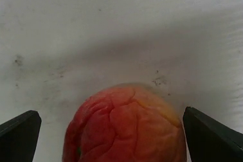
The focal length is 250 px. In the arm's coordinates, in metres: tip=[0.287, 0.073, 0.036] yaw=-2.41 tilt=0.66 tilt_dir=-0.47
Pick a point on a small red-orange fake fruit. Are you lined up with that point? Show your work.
Small red-orange fake fruit: pixel (125, 148)
Spot straight below the gripper: (110, 115)
Error right in the picture ≈ 0.016 m
Error up in the picture ≈ -0.003 m
Picture right, in the arm's axes = (cos(yaw), sin(yaw)) = (cos(-2.41), sin(-2.41)) = (-0.744, -0.668)
Picture up, in the arm's axes = (-sin(yaw), cos(yaw)) = (0.668, -0.744)
Move = error right × picture right + error up × picture up = 0.016 × (-0.744, -0.668) + (-0.003) × (0.668, -0.744) = (-0.014, -0.008) m
Target = tip + move = (0.287, 0.073) + (-0.014, -0.008) = (0.273, 0.065) m
Distance to move = √((-0.014)² + (-0.008)²) = 0.016 m
Lined up (within 0.02 m)? 0.016 < 0.02, so yes
